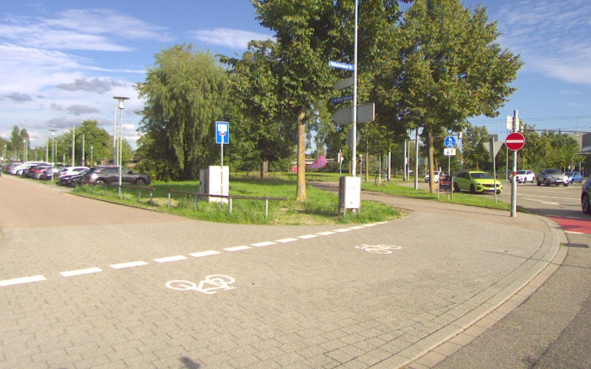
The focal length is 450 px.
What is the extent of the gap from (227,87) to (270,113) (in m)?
1.65

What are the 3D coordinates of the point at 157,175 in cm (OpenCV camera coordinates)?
(-1215, -77, 3874)

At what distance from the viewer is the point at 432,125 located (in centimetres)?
2323

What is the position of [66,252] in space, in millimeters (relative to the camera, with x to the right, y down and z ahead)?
(-3822, 1096, 7324)

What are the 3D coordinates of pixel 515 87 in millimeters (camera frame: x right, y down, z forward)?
(11026, -4678, 22554)

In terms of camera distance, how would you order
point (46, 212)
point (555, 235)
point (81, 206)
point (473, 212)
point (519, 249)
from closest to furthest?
point (519, 249) < point (555, 235) < point (46, 212) < point (473, 212) < point (81, 206)

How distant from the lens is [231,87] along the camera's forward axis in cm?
1408

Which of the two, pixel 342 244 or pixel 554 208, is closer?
pixel 342 244

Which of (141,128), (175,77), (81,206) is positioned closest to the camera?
(81,206)

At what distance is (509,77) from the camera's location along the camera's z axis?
22873 mm

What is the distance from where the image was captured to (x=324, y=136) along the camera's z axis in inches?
1908

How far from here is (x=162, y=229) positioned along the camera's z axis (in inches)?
422

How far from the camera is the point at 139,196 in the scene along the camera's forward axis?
21955 millimetres

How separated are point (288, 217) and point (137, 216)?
483 centimetres

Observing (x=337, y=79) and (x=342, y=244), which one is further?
(x=337, y=79)

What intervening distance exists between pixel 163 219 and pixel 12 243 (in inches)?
200

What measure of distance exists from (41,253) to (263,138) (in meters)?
25.9

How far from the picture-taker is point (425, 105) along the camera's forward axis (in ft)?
72.3

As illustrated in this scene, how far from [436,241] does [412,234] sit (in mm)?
859

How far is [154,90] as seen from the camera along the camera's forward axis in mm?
34495

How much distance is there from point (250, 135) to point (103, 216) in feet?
63.7

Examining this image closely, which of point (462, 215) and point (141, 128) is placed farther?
point (141, 128)

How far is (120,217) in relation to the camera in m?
13.2
